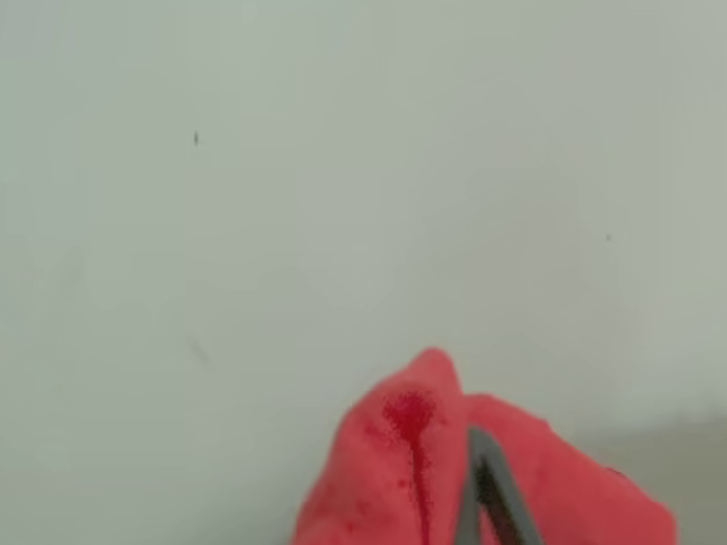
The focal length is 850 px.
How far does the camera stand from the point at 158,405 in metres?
0.685

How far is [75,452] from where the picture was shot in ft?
2.129

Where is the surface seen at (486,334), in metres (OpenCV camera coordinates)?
(0.137, 0.068, 0.927)

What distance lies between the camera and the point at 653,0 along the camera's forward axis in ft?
3.088

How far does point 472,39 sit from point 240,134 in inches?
9.91

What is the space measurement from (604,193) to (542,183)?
0.117 m

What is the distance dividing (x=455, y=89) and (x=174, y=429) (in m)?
0.395

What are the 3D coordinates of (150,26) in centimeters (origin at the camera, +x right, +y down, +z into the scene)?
(-14.3, -16.4, 60.6)

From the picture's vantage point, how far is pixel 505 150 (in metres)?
0.862

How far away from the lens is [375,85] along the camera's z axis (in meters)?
0.740

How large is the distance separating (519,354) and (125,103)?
21.49 inches

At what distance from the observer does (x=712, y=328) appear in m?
1.267

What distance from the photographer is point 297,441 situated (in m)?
0.793

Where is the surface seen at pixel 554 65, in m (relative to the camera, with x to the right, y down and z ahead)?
(0.193, -0.206, 0.872)

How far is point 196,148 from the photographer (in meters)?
0.651

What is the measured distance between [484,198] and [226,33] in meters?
0.328

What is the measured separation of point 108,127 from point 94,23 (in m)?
0.066

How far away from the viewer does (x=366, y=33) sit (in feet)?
2.364
